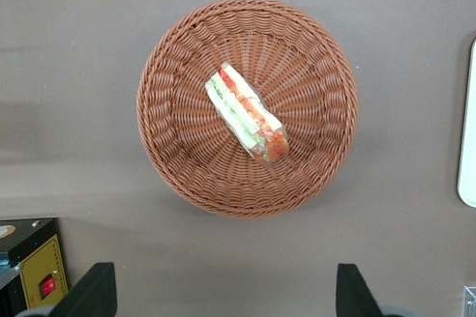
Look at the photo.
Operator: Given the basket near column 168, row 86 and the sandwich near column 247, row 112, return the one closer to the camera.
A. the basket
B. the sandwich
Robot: B
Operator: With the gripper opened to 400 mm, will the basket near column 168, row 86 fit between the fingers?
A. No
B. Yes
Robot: B
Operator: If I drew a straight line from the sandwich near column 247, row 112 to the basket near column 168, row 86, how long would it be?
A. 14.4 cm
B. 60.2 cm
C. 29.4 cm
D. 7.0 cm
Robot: A
